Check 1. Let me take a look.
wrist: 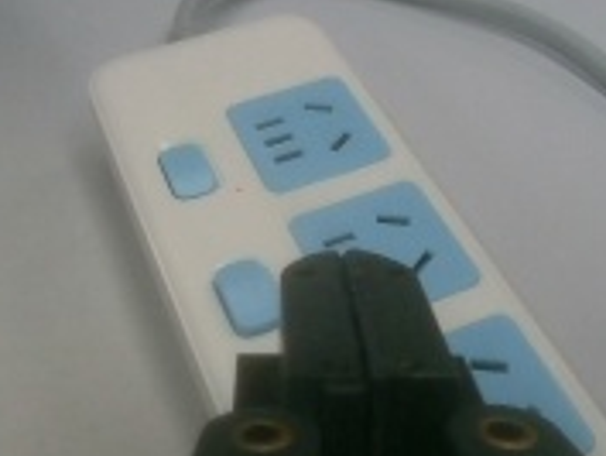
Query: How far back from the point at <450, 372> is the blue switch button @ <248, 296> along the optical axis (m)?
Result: 0.082 m
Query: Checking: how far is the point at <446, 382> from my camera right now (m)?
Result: 0.080 m
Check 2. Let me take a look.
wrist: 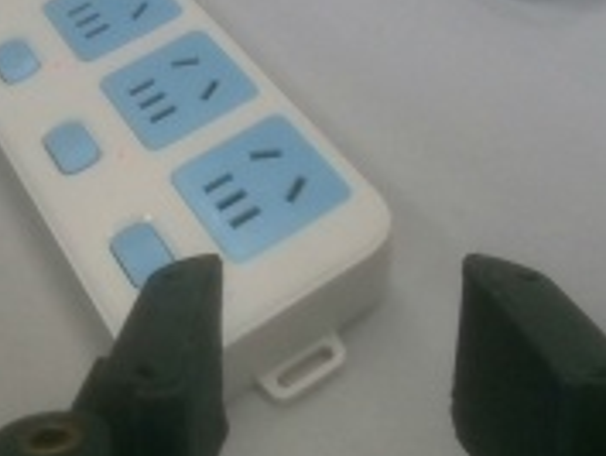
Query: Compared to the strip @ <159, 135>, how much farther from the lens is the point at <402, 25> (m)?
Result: 0.059 m
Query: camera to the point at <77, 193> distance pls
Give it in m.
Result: 0.187 m
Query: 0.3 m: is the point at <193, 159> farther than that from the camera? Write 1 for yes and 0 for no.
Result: 0
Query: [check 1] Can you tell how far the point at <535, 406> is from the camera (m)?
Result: 0.149 m
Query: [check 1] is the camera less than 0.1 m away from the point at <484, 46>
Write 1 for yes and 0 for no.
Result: 0
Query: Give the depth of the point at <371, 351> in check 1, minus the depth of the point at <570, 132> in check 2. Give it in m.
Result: -0.139 m
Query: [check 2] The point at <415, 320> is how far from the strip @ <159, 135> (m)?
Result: 0.083 m
